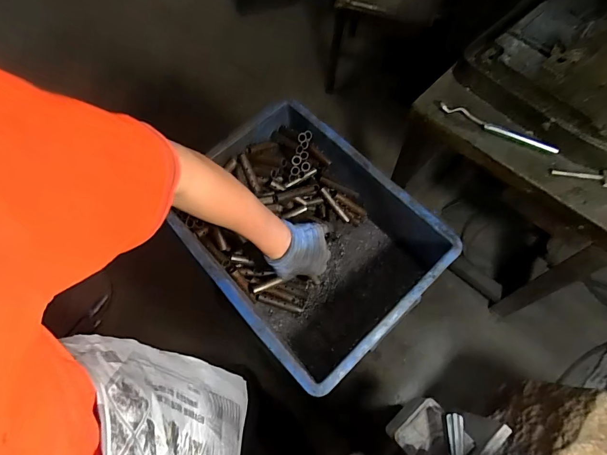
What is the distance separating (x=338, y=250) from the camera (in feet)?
2.320

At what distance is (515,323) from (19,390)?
1346 mm

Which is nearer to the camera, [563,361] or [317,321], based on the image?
[317,321]

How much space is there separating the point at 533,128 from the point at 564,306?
0.778 metres

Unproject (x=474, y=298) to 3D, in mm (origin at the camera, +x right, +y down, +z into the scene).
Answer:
(565, 235, 1258)

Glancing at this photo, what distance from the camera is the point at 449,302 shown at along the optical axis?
1237 millimetres

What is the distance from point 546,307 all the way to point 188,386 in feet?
4.060

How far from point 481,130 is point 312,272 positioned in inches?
19.83

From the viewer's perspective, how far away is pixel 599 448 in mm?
544

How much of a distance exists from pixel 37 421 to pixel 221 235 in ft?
1.431

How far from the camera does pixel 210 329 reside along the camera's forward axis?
114.8 cm

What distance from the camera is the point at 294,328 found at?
0.653 meters

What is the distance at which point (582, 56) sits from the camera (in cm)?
71.5

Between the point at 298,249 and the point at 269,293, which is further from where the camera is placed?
the point at 269,293

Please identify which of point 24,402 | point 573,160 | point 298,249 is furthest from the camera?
point 573,160

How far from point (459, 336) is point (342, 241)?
2.365ft

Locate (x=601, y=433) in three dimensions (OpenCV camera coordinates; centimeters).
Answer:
(43.2, 29.8, 55.0)

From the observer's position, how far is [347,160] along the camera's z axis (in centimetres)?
65.1

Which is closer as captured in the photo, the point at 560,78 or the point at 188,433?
the point at 188,433

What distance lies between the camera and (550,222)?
77.4 cm

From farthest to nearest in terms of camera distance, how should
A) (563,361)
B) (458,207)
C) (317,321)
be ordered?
(458,207)
(563,361)
(317,321)

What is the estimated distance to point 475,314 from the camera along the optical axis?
4.061 feet

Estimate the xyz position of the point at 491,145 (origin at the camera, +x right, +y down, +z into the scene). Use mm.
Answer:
(398, -174, 802)
